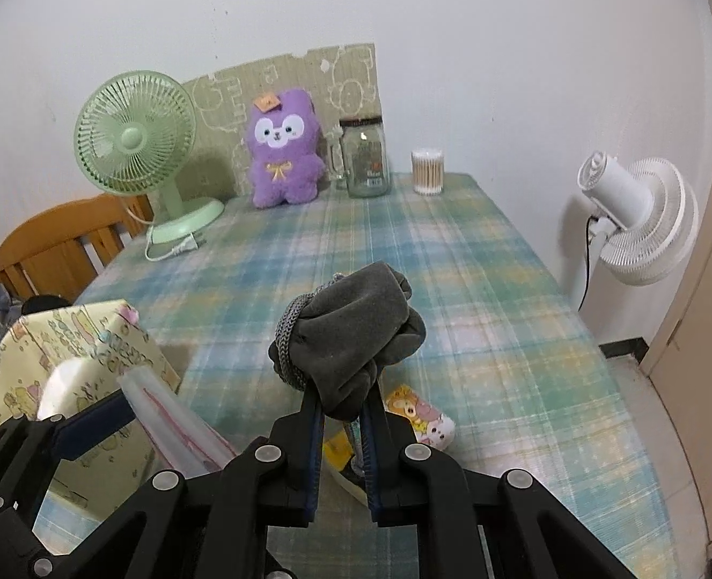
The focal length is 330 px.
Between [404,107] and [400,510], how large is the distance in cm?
65.2

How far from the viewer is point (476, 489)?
6.7 centimetres

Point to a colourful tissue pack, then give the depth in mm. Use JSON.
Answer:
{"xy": [419, 413], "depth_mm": 198}

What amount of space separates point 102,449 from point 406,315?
0.683 feet

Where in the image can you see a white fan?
[637, 220]

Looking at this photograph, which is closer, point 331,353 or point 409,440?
point 409,440

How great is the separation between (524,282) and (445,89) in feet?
1.429

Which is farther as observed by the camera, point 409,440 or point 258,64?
point 258,64

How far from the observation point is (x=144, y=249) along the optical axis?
529 millimetres

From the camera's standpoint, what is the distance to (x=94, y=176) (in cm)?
39.6

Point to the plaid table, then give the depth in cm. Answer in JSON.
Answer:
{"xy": [476, 285], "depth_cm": 33.4}

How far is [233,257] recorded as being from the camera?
44.6 cm

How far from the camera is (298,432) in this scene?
0.280ft

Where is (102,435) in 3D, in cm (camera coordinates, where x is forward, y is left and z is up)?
(11.3, 12.2, -7.0)

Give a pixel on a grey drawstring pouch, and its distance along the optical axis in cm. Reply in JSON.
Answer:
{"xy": [351, 332], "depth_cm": 10.8}

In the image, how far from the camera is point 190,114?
0.434m

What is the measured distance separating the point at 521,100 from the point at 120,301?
73.5cm

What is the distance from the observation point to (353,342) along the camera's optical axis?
106 millimetres

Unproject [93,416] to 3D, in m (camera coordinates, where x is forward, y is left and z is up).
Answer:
(0.110, 0.122, -0.058)

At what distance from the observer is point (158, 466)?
0.196m

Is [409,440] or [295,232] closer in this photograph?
[409,440]
